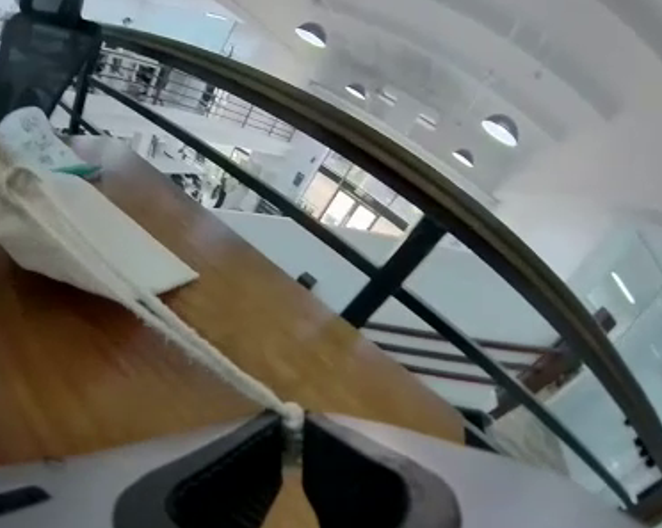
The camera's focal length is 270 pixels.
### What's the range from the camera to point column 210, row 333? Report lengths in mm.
It's about 275 millimetres away.

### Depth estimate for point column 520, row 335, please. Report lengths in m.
Looks like 1.899 metres.

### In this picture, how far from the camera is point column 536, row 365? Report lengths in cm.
That's 189.4 centimetres.

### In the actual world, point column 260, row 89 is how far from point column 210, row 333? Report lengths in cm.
Straight line: 53.7 centimetres.

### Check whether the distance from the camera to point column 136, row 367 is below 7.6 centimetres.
No.

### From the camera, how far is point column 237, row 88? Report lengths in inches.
I'd say 21.6 inches.

